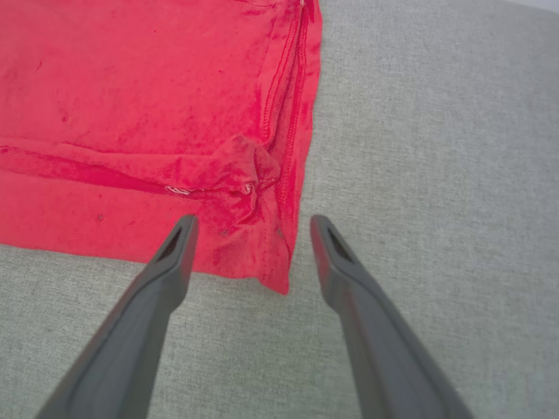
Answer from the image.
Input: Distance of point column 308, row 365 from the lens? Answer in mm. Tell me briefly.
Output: Along the camera's viewing axis, point column 308, row 365 is 159 mm out.
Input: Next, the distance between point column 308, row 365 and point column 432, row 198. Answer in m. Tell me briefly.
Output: Taking depth into account, point column 308, row 365 and point column 432, row 198 are 0.130 m apart.
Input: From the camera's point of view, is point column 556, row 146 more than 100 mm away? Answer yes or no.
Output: yes
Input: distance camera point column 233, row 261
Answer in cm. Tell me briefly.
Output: Point column 233, row 261 has a depth from the camera of 16.0 cm.
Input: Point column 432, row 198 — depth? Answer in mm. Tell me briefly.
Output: Seen from the camera, point column 432, row 198 lies at a depth of 194 mm.
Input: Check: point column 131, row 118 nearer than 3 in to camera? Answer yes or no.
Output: no
